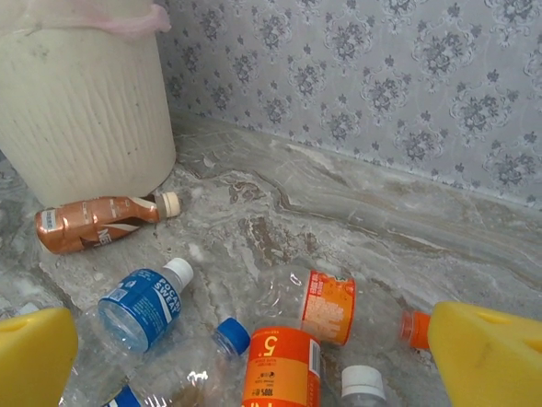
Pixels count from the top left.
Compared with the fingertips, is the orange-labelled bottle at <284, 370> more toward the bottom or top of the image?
bottom
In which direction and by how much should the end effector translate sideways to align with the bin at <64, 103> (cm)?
19.0 left
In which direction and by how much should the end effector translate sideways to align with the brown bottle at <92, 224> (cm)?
18.0 left
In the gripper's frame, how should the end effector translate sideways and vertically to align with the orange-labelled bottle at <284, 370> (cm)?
2.5 right, 15.8 down
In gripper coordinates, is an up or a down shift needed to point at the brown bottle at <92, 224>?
down
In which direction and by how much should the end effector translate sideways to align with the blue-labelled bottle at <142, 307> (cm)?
9.1 left
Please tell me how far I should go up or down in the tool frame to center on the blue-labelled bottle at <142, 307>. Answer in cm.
15.0 down
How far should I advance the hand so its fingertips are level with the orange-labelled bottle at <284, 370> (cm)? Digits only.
10.7
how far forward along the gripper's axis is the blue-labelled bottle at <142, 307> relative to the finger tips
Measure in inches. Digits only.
6.4
